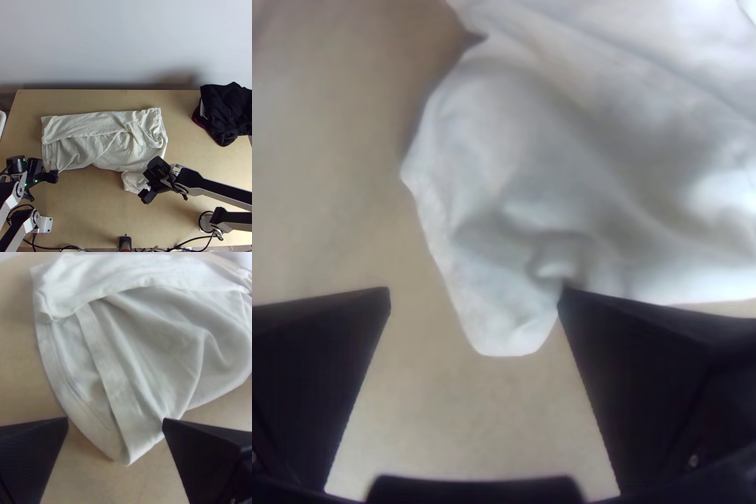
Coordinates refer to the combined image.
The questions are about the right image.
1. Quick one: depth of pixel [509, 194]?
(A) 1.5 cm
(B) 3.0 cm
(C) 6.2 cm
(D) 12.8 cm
D
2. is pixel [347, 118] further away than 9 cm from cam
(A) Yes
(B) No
A
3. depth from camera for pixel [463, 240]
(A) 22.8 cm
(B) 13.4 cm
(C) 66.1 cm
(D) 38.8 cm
B
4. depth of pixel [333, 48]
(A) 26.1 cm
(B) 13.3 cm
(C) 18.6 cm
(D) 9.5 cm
C
